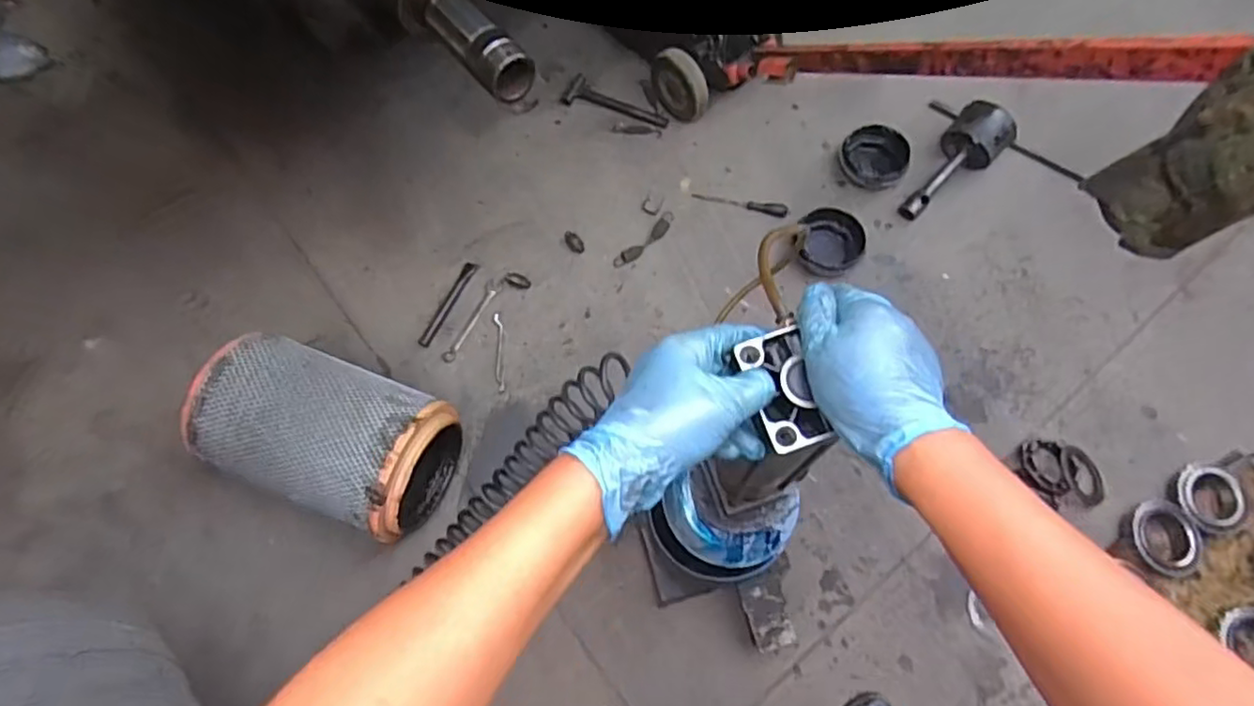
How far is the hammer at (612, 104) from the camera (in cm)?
171.0
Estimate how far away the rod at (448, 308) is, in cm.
152.3
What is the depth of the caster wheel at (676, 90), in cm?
163.6
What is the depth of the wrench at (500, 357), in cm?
147.7
